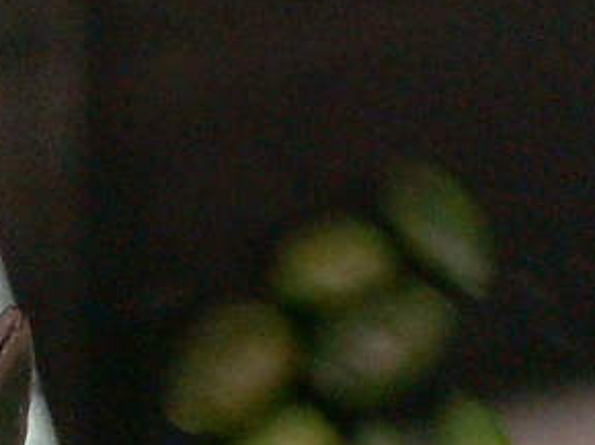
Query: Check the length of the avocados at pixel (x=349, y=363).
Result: 3.9 inches
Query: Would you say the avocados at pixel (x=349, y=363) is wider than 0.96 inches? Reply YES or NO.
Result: YES
